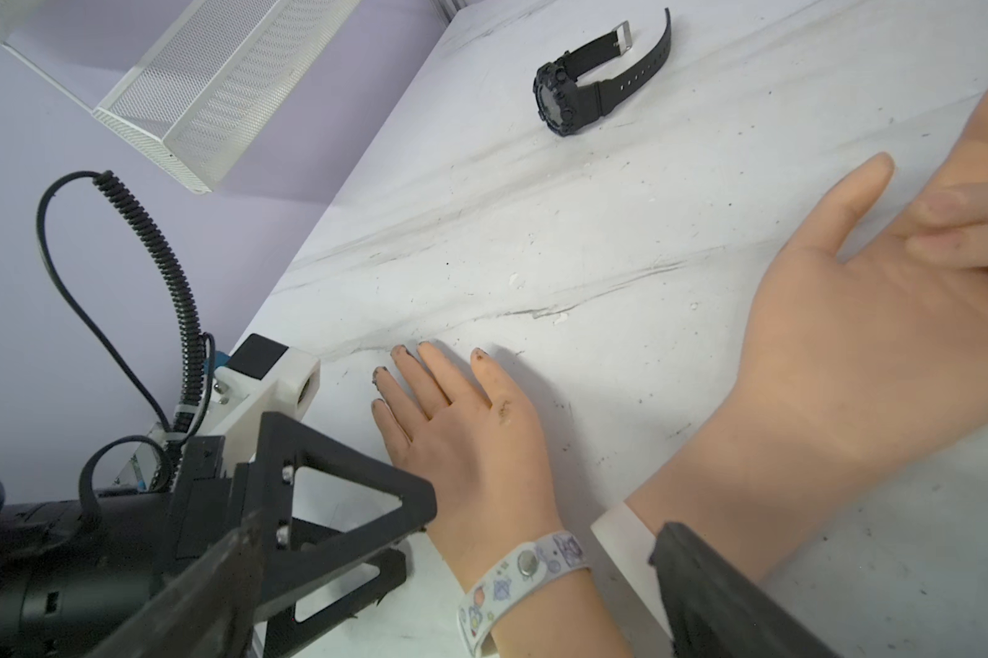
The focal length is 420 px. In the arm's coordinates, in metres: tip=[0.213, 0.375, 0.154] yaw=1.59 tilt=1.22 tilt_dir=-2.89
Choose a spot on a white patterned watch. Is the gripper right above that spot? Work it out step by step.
White patterned watch: at (549, 557)
Spot straight below the gripper: (594, 602)
Gap right in the image ≈ -0.013 m
Gap up in the image ≈ 0.014 m
Image right, in the arm's axes = (cos(yaw), sin(yaw)) = (cos(1.59), sin(1.59)) = (-0.019, 1.000)
Image up, in the arm's axes = (-sin(yaw), cos(yaw)) = (-1.000, -0.019)
Move = gap right * image right + gap up * image up = -0.013 * (-0.019, 1.000) + 0.014 * (-1.000, -0.019) = (-0.014, -0.013) m
New position = tip + move = (0.213, 0.375) + (-0.014, -0.013) = (0.199, 0.362) m
Length of the move = sqrt((-0.014)^2 + (-0.013)^2) = 0.019 m
Lined up (within 0.02 m)? 0.019 < 0.02, so yes
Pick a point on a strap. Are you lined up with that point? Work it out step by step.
Strap: at (619, 88)
Spot straight below the gripper: (594, 602)
Gap right in the image ≈ 0.083 m
Gap up in the image ≈ 0.314 m
Image right, in the arm's axes = (cos(yaw), sin(yaw)) = (cos(1.59), sin(1.59)) = (-0.019, 1.000)
Image up, in the arm's axes = (-sin(yaw), cos(yaw)) = (-1.000, -0.019)
Move = gap right * image right + gap up * image up = 0.083 * (-0.019, 1.000) + 0.314 * (-1.000, -0.019) = (-0.316, 0.077) m
New position = tip + move = (0.213, 0.375) + (-0.316, 0.077) = (-0.103, 0.452) m
Length of the move = sqrt((-0.316)^2 + 0.077^2) = 0.325 m
Lined up (within 0.02 m)? 0.325 >= 0.02, so no
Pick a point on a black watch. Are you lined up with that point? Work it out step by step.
Black watch: at (573, 106)
Spot straight below the gripper: (594, 602)
Gap right in the image ≈ 0.049 m (as if seen from straight overhead; perspective puts the point's pixel left of the landing spot)
Gap up in the image ≈ 0.307 m
Image right, in the arm's axes = (cos(yaw), sin(yaw)) = (cos(1.59), sin(1.59)) = (-0.019, 1.000)
Image up, in the arm's axes = (-sin(yaw), cos(yaw)) = (-1.000, -0.019)
Move = gap right * image right + gap up * image up = 0.049 * (-0.019, 1.000) + 0.307 * (-1.000, -0.019) = (-0.308, 0.043) m
New position = tip + move = (0.213, 0.375) + (-0.308, 0.043) = (-0.095, 0.418) m
Length of the move = sqrt((-0.308)^2 + 0.043^2) = 0.311 m
Lined up (within 0.02 m)? 0.311 >= 0.02, so no
